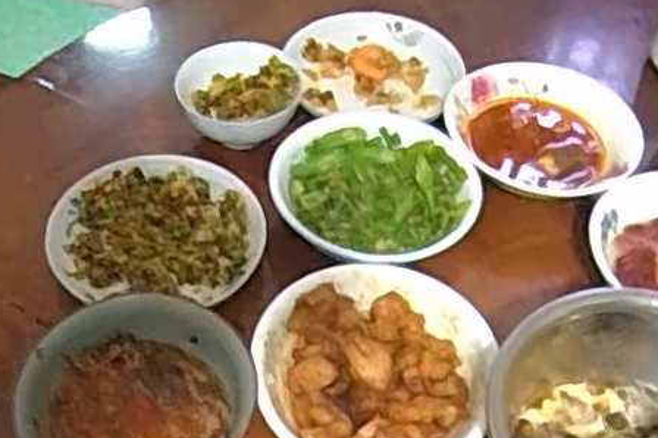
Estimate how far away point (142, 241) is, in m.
0.734
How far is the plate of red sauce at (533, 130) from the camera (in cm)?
81.9
